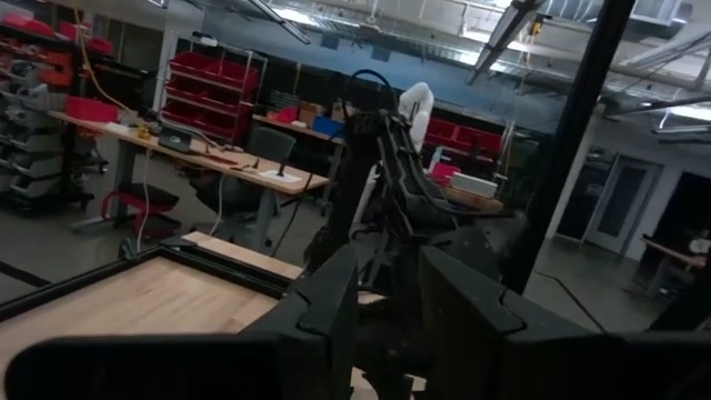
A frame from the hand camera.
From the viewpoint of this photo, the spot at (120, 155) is 2.54 meters away.
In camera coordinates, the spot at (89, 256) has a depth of 2.15 meters.
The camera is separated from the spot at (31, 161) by 2.35 meters.
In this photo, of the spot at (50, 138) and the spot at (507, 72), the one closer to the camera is the spot at (50, 138).
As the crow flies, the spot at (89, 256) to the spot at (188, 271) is 1.87 meters.
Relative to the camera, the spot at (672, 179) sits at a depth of 4.70 meters.
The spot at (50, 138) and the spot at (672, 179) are 6.66 meters apart.
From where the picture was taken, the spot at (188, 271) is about 0.77 meters away.
